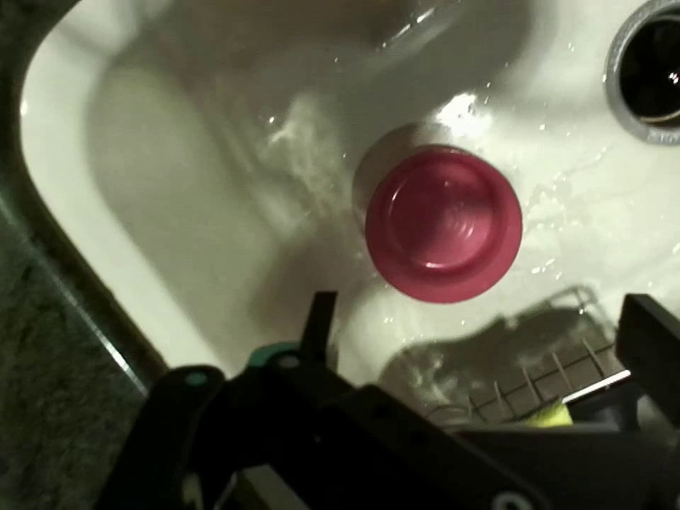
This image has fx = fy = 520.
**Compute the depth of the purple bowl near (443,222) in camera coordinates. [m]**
~0.415 metres

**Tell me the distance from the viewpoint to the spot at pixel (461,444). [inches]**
~3.1 inches

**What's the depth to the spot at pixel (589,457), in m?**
~0.085 metres

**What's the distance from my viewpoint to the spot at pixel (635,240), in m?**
~0.416 metres

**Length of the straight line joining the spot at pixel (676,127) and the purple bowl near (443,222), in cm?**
~19.8 centimetres

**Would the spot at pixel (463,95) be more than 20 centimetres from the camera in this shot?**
Yes

